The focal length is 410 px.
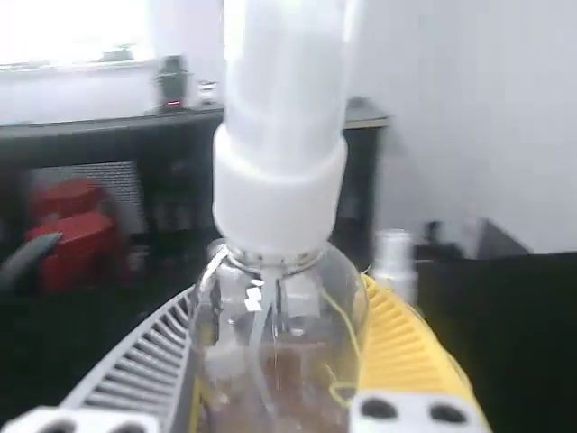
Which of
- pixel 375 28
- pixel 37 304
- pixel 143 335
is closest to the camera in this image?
pixel 143 335

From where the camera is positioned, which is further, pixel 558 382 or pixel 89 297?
pixel 89 297

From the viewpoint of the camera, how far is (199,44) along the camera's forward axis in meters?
1.605

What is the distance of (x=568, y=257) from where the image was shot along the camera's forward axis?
1.660 feet

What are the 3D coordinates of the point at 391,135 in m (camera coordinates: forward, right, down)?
(1.685, 0.464, -0.309)

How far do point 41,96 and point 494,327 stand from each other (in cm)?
184.7

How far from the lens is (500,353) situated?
1.196 ft

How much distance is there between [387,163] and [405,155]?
3.08 inches

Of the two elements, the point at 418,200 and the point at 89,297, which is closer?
the point at 89,297

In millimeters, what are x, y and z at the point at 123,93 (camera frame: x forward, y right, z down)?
(1685, -633, -482)

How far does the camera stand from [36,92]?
5.530 feet

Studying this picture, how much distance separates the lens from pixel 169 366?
90mm

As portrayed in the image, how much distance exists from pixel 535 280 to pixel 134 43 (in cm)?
161.5

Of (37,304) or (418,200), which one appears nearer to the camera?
(37,304)

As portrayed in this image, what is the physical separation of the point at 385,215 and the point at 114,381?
1.774 meters

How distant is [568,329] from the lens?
386 mm

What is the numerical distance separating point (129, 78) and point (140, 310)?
4.739 ft

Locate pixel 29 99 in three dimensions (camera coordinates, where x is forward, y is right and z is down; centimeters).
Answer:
(169.5, -102.7, -45.9)

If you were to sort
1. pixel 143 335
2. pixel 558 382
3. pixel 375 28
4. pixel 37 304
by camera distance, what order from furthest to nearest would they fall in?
1. pixel 375 28
2. pixel 37 304
3. pixel 558 382
4. pixel 143 335

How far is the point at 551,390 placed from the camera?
0.322m

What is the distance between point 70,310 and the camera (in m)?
0.465

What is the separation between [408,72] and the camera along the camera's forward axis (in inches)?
63.58

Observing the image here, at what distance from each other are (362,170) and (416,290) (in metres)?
1.116
